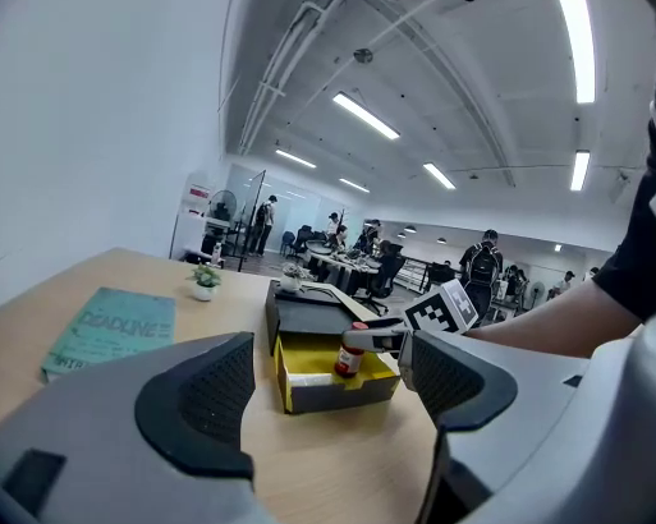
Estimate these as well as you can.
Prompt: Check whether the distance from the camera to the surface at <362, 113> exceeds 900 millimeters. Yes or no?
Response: Yes.

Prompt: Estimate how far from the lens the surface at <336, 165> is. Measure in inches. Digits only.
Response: 219.7

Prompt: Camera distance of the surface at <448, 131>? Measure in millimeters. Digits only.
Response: 2858

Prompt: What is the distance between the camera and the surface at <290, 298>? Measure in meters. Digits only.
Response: 0.514

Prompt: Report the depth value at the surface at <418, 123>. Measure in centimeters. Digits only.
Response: 298.2

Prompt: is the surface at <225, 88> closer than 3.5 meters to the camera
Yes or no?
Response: Yes.

